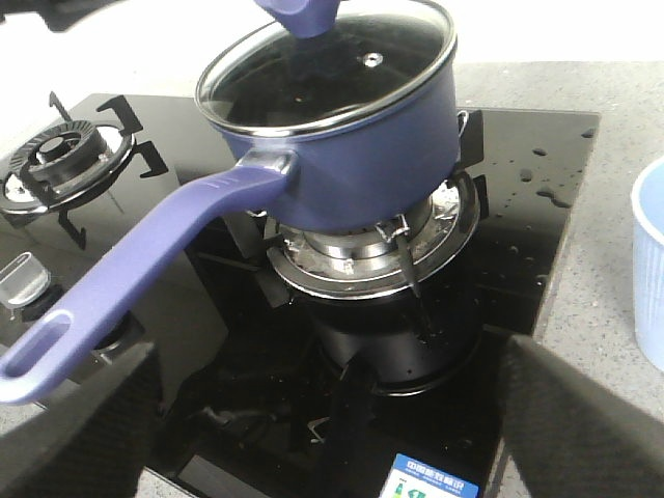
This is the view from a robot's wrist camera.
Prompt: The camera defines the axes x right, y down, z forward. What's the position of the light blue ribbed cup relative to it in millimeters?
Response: [152, -25, 249]

